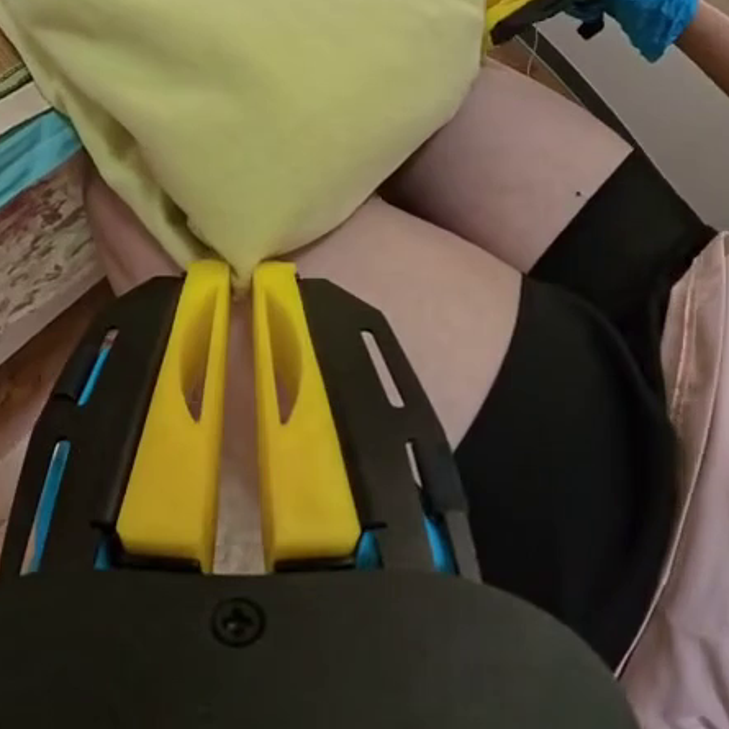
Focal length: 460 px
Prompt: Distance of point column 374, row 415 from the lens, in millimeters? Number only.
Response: 87

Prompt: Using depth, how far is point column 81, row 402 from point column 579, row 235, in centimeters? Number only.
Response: 31.8

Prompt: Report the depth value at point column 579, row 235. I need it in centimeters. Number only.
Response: 30.1

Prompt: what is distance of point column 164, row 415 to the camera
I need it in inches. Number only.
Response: 3.1

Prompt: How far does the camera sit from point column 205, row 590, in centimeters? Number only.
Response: 5.4

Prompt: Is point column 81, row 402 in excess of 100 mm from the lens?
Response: no

